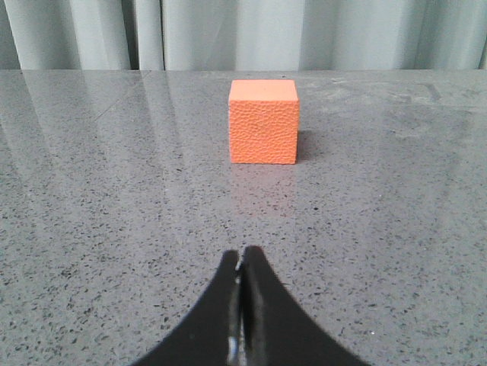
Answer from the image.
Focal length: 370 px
(1) In the approach direction, what's the distance between the fingertips and the orange cube, in m? Number only.
Solution: 0.22
(2) With a tolerance of 0.04 meters, is the gripper pointed at the orange cube? Reply YES or NO.
Solution: YES
